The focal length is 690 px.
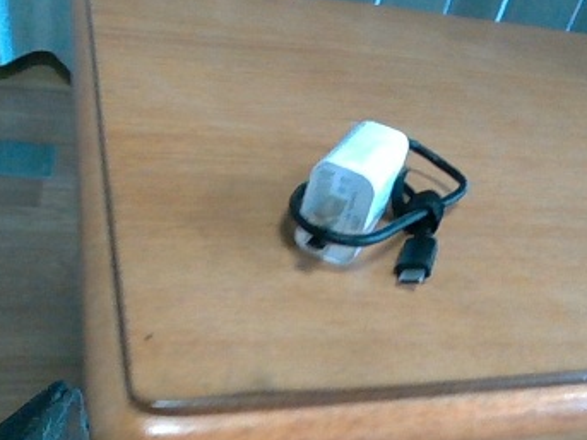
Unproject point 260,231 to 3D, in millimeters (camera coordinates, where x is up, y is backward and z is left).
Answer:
(-5, -258, 12)

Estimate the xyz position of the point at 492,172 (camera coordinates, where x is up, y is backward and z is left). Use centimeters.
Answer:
(2.4, -34.9, -10.1)

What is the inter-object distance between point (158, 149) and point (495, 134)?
0.20 metres

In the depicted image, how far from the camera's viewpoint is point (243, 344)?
20.4 centimetres

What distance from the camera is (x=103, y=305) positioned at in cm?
21.3

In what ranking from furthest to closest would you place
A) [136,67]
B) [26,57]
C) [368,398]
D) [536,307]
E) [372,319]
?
[26,57]
[136,67]
[536,307]
[372,319]
[368,398]

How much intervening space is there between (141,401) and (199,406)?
16mm

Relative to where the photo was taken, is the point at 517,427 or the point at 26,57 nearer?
the point at 517,427

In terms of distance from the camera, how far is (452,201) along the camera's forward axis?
28.6 cm

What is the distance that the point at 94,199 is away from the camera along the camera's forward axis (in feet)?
0.86

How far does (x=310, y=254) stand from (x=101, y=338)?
0.274 ft

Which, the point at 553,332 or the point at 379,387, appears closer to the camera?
the point at 379,387

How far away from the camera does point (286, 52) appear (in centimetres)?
44.0

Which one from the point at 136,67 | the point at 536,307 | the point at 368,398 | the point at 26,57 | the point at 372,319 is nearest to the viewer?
the point at 368,398

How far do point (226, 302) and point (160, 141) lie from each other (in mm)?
111

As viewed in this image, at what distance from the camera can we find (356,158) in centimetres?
23.7

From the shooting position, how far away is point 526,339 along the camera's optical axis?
235 millimetres

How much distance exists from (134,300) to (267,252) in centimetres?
5.6

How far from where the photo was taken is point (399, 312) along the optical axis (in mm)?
233

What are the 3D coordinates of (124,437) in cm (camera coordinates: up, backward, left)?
(-5.8, -17.7, 4.5)

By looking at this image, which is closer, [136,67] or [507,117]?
[136,67]

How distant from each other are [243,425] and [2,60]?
5.081 ft

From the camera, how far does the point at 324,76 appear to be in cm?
41.8
